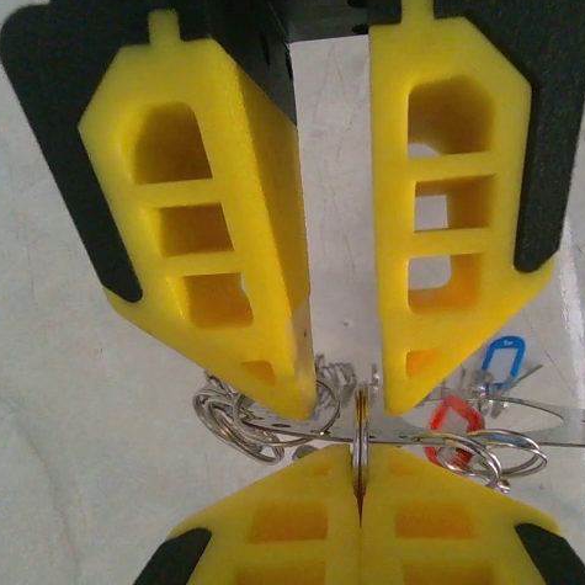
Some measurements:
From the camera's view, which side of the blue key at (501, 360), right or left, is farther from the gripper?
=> right
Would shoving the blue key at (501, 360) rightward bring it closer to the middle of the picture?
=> no
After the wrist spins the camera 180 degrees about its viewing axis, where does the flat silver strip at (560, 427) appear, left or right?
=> left
